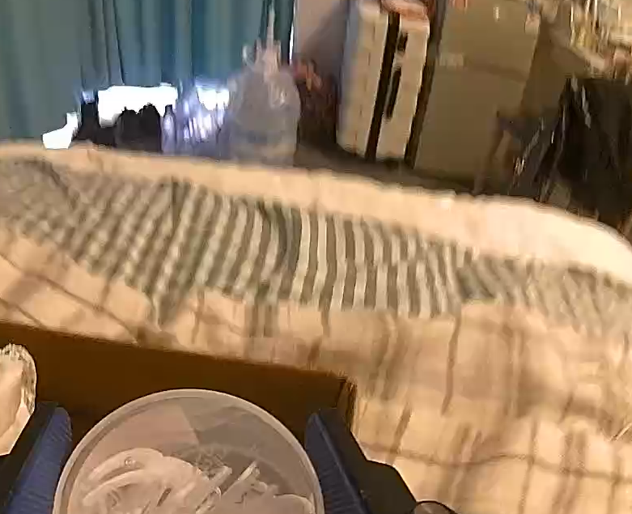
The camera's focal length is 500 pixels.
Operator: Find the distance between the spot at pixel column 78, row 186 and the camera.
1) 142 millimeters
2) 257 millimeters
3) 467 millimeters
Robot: 3
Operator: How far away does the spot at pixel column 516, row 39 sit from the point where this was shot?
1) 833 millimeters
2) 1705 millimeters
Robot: 2
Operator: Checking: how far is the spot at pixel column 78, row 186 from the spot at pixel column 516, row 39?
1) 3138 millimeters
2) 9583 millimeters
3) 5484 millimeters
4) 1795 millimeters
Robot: 4
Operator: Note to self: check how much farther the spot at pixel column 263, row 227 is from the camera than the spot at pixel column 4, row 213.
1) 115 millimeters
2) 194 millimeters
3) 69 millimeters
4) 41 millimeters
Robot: 1
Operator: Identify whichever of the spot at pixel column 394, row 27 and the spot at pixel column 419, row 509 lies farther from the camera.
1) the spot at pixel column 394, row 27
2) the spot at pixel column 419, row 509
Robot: 1
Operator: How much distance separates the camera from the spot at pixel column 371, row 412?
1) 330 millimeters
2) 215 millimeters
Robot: 1
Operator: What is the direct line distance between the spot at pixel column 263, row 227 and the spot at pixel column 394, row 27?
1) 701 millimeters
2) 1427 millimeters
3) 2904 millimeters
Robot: 2
